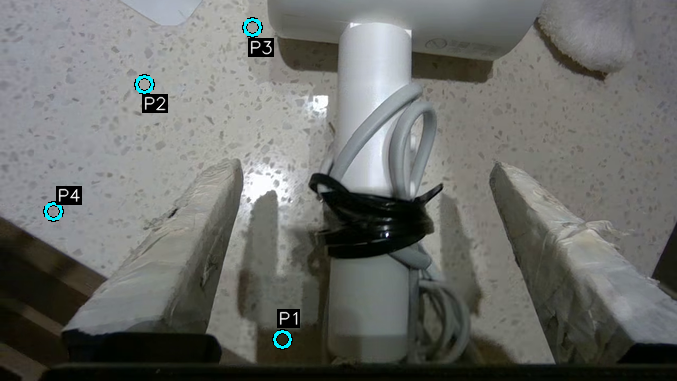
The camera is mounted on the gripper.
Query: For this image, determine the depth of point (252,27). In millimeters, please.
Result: 193 millimeters
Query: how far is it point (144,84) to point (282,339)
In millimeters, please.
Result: 146 millimeters
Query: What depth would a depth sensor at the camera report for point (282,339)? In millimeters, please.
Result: 169 millimeters
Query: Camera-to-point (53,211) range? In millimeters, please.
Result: 158 millimeters
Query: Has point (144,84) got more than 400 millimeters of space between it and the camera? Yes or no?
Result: No
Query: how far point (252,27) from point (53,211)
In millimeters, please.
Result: 138 millimeters
